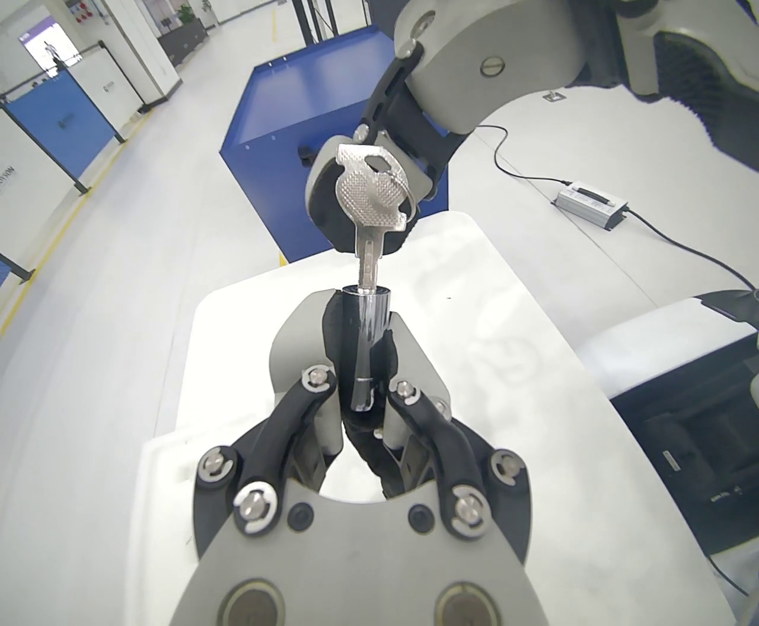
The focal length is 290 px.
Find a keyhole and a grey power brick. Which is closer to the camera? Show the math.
Keyhole: at (368, 289), depth ≈ 11.4 cm
Grey power brick: at (591, 204), depth ≈ 119.5 cm
Depths: 11.4 < 119.5
Answer: keyhole
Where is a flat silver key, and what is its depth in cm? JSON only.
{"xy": [371, 189], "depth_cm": 10.1}
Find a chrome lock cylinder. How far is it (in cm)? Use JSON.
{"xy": [368, 348], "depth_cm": 11.6}
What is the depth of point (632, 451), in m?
0.290
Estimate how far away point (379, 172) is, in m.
0.101
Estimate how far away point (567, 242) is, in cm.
120.7
